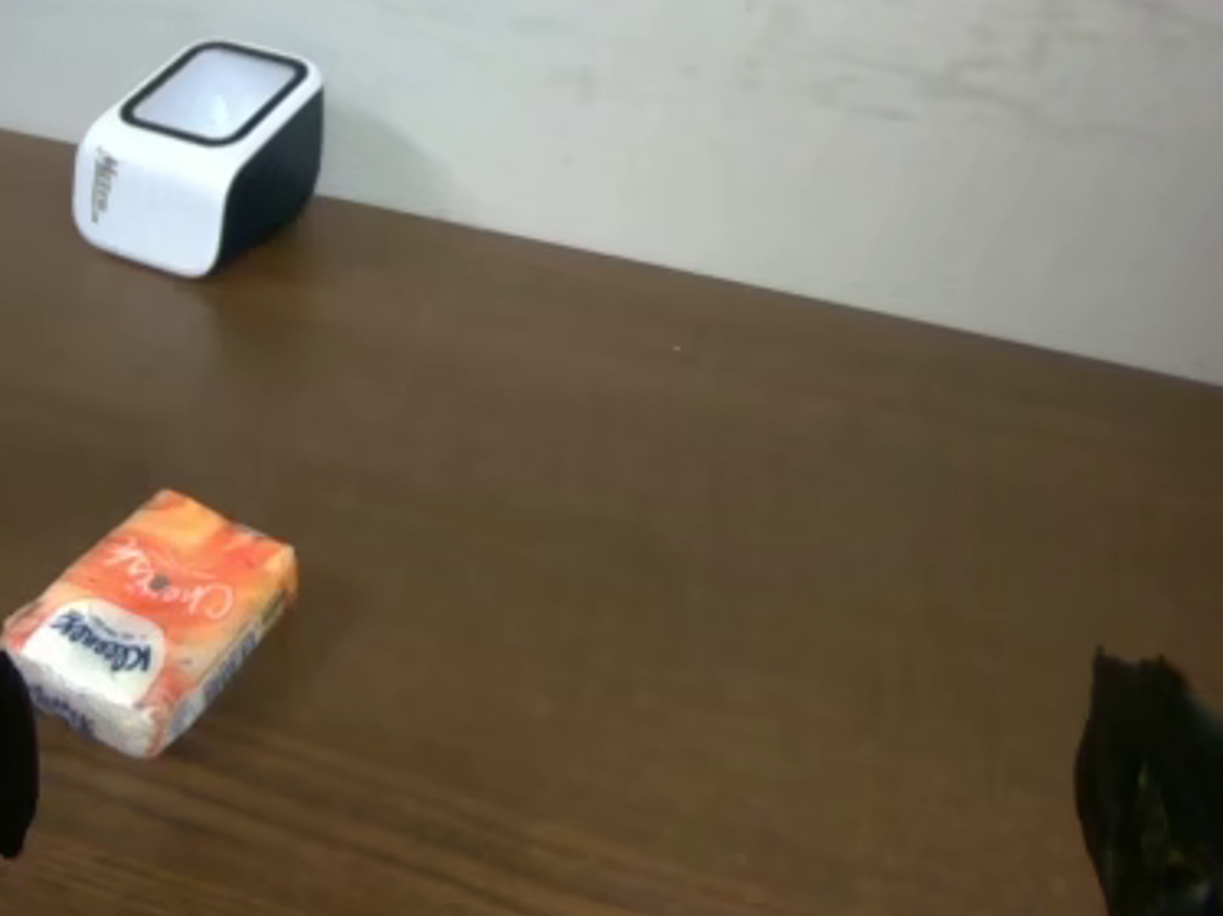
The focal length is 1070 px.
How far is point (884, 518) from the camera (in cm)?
44.2
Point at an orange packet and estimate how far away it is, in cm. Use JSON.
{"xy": [132, 639], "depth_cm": 29.2}
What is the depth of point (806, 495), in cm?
44.8
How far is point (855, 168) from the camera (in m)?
0.590
